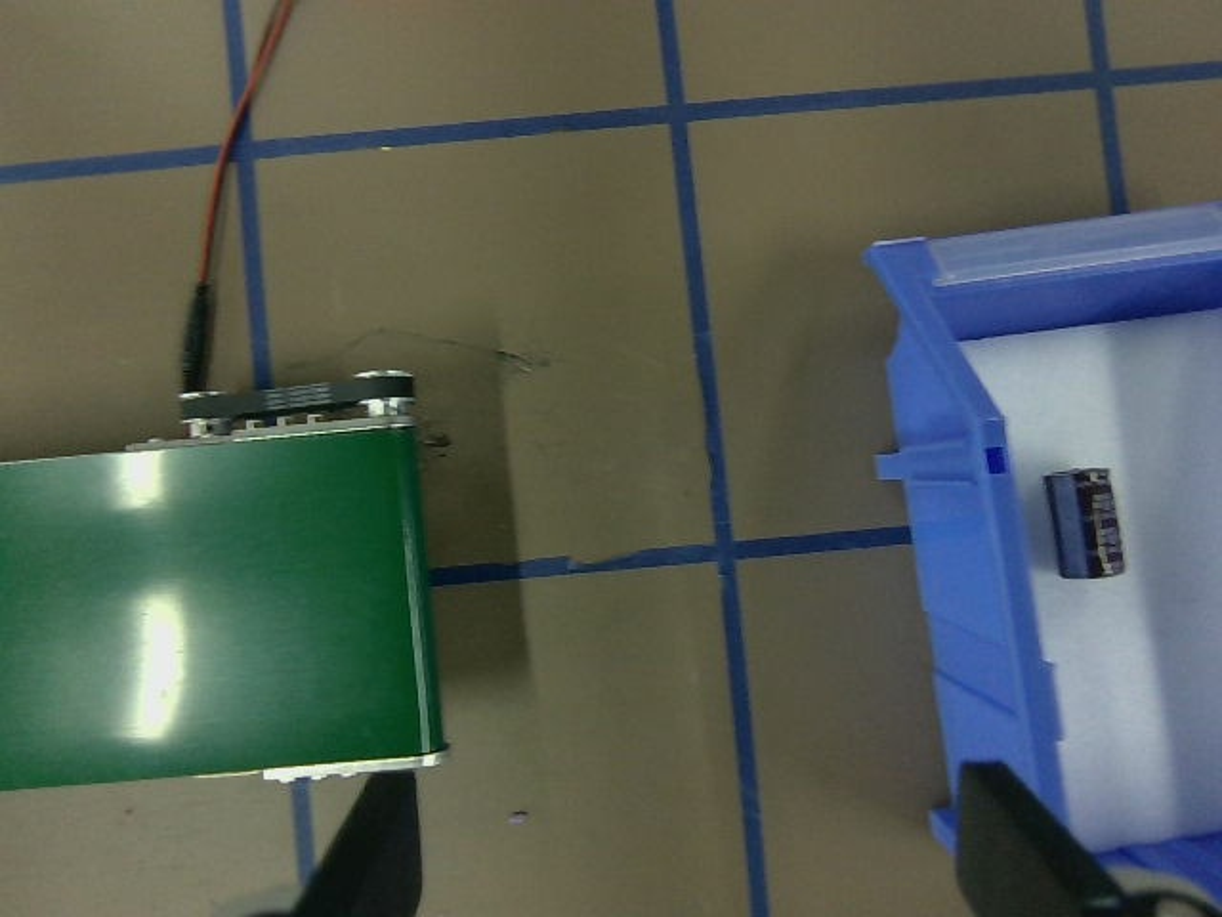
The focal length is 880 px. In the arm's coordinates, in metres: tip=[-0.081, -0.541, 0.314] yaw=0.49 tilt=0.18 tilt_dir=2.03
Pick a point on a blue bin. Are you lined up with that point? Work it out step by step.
Blue bin: pixel (1142, 266)
Where the gripper would land: (637, 617)
Error right in the image ~ 0.240 m
Error up in the image ~ 0.167 m
Image right, in the arm's axes = (cos(yaw), sin(yaw)) = (cos(0.49), sin(0.49)) = (0.882, 0.471)
Image up, in the arm's axes = (-sin(yaw), cos(yaw)) = (-0.471, 0.882)
Move = error right * image right + error up * image up = 0.240 * (0.882, 0.471) + 0.167 * (-0.471, 0.882) = (0.133, 0.260) m
Target = tip + move = (-0.081, -0.541) + (0.133, 0.260) = (0.052, -0.281) m
Length of the move = sqrt(0.133**2 + 0.260**2) = 0.292 m
Lined up (within 0.02 m)? 0.292 >= 0.02, so no
